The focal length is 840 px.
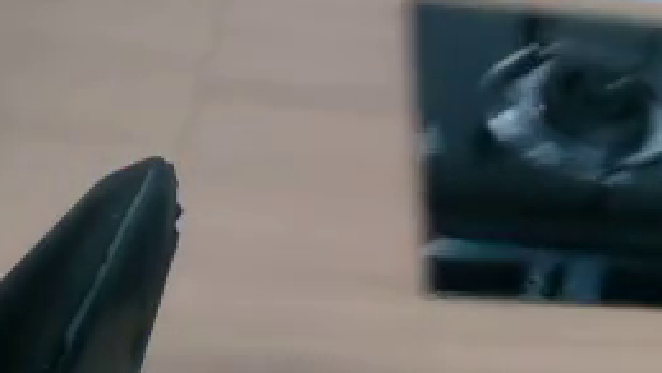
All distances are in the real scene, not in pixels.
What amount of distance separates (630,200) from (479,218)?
13.7cm

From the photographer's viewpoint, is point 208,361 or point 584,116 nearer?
point 208,361

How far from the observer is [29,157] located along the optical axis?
26.50 inches

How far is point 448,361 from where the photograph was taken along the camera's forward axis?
555 mm

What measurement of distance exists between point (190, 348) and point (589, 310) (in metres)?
0.28

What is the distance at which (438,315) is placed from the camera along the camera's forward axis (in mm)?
583

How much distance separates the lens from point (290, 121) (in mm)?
729

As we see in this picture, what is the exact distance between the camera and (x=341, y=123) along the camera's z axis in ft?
2.40

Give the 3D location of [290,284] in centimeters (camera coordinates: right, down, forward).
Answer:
(-2.7, 7.0, 59.3)

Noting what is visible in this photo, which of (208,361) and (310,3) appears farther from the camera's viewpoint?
(310,3)

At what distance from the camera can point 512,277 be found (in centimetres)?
61.1

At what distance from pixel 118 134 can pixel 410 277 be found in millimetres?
270

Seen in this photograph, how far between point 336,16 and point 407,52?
0.09 meters

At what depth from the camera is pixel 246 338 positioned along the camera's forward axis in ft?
1.83

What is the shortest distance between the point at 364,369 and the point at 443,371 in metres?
0.05

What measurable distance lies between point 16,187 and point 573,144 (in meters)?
0.45

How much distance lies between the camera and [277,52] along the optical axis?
0.81 m

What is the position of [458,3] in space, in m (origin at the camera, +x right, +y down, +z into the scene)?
(0.139, -0.198, 0.897)

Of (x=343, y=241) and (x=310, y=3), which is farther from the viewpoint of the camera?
(x=310, y=3)

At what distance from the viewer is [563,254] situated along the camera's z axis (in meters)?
0.63

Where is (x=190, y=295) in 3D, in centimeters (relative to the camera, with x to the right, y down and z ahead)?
(-9.4, 7.5, 58.1)
